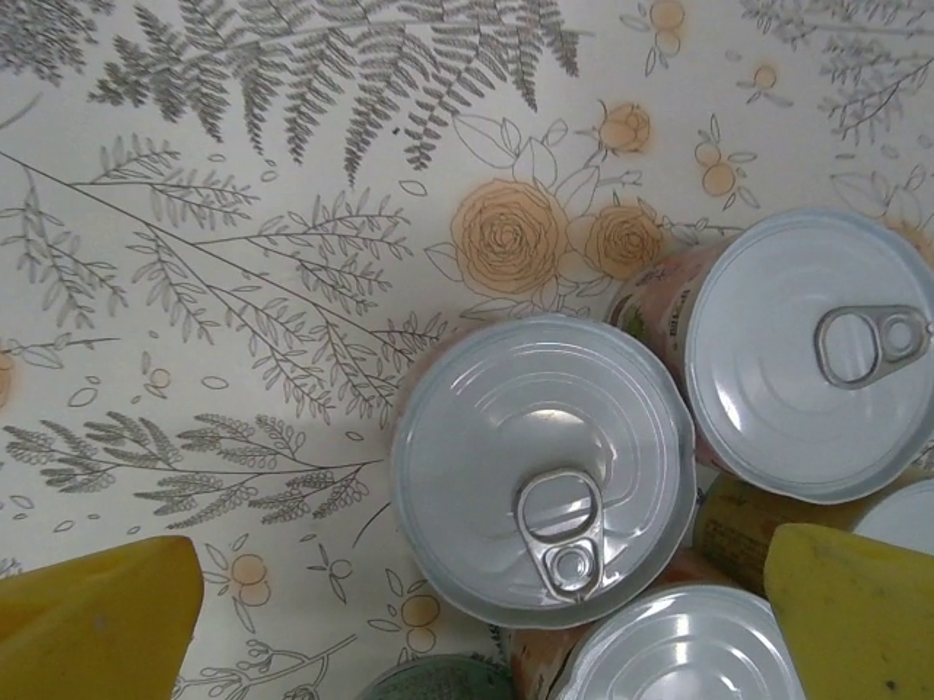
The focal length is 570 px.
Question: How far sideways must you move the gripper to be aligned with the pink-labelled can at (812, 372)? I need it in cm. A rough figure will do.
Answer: right 8

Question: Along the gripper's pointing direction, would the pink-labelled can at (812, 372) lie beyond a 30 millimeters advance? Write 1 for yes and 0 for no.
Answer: 1

